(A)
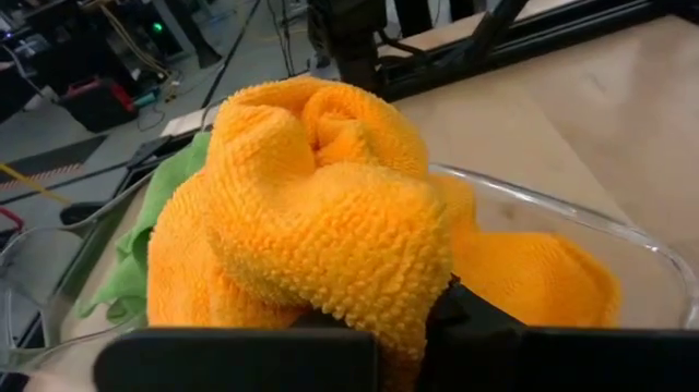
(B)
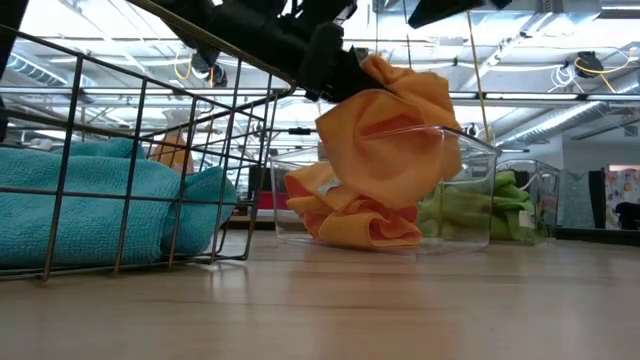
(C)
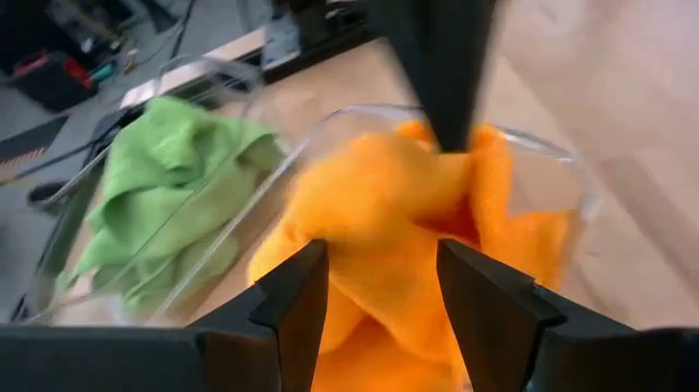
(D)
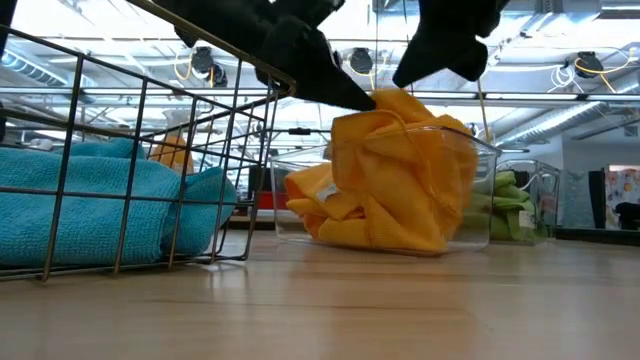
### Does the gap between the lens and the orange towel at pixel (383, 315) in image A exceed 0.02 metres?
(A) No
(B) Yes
B

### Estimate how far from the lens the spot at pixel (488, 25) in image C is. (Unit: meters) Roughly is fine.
0.1 metres

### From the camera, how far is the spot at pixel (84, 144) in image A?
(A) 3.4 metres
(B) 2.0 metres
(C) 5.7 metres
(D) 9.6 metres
A

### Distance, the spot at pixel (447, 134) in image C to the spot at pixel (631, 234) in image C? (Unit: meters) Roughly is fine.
0.2 metres

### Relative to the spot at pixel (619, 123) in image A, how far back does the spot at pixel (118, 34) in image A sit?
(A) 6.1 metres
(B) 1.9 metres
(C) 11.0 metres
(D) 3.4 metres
D

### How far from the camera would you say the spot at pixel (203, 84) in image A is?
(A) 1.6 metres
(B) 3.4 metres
B

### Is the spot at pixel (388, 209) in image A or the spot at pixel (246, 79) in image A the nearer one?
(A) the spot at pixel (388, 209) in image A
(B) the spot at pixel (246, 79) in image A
A

